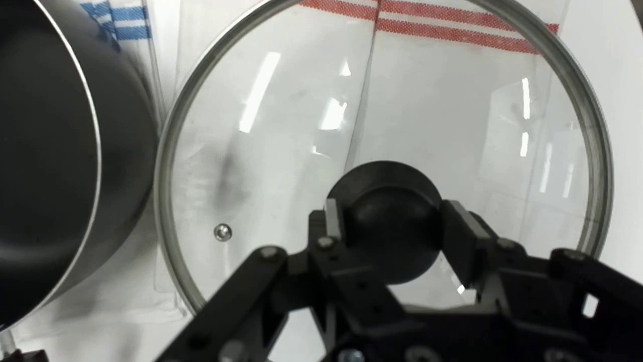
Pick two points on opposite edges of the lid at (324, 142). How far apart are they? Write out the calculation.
Physical span ≈ 23.5 cm
Endpoints: (156, 166), (597, 104)
Span in the image = √((597 - 156)² + (166 - 104)²) = 445 px
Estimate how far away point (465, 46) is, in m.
0.29
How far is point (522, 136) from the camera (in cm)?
30.1
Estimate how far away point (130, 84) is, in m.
0.25
